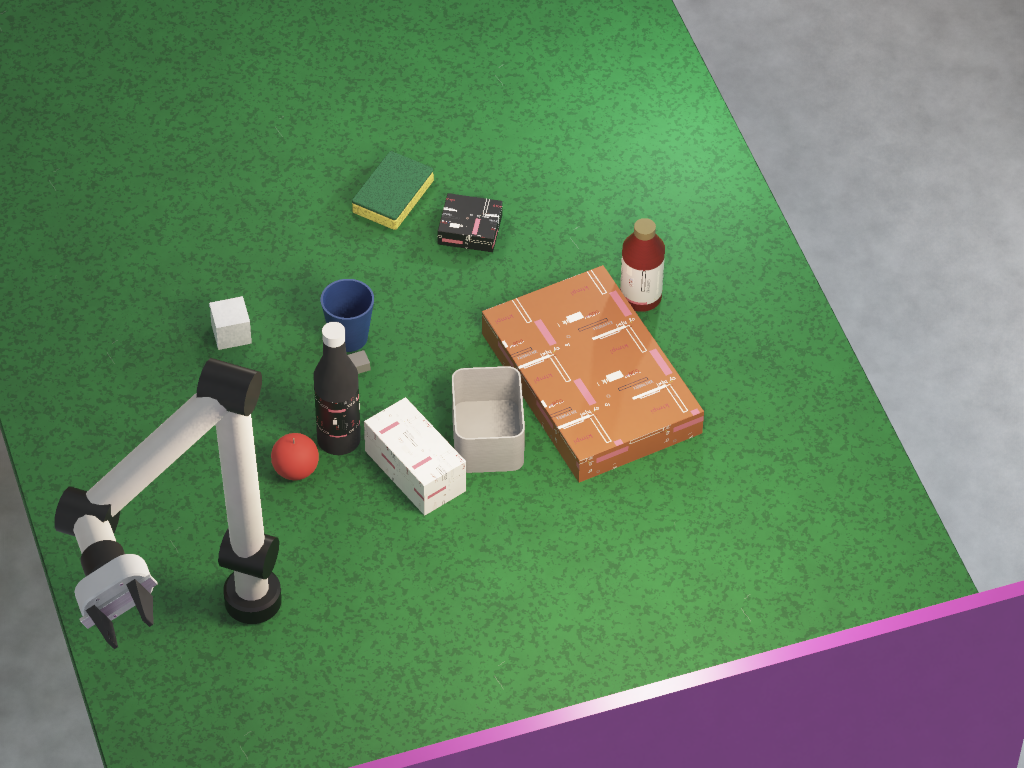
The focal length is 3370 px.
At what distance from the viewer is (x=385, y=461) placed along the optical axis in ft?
15.037

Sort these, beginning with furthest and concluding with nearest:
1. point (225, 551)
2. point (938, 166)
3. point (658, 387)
point (938, 166), point (658, 387), point (225, 551)

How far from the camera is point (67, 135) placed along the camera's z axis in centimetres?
499.7

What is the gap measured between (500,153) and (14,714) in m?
1.268

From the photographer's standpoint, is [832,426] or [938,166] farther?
[938,166]

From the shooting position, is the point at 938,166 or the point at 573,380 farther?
the point at 938,166

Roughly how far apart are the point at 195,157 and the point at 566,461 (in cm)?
78.4

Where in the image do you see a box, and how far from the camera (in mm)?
[470, 222], 4854 mm

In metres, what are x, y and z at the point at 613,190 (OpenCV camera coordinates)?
(0.149, -0.283, 4.938)

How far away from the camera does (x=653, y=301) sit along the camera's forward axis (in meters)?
4.782

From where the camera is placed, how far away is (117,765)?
169.53 inches

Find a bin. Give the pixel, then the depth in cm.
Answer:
[488,418], 466.3 cm

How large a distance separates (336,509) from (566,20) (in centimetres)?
99.0

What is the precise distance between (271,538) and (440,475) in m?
0.277

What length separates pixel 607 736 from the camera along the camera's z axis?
414.0 cm

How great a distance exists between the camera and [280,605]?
4459mm

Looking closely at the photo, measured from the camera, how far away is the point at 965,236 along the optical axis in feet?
20.084

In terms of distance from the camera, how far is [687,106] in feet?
16.554

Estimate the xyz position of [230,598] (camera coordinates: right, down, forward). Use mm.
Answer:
(-370, 282, 4429)
